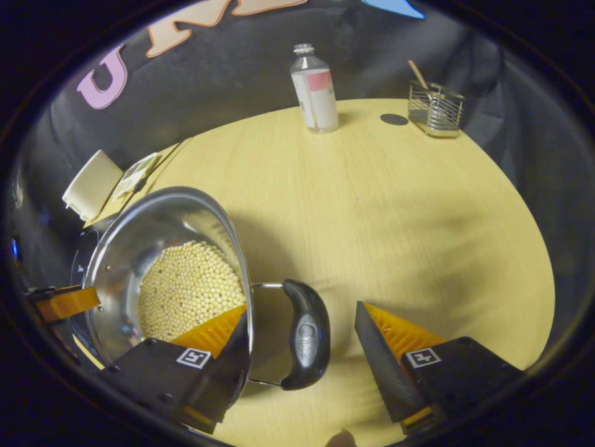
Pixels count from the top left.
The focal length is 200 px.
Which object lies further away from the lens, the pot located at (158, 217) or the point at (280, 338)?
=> The pot located at (158, 217) is farther.
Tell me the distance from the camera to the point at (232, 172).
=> The camera is 30.8 centimetres from the point at (232, 172).
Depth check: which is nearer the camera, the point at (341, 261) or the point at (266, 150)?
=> The point at (341, 261), I think.
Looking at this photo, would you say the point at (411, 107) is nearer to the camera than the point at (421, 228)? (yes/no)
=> No.
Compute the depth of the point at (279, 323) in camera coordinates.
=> 16.3 centimetres from the camera.
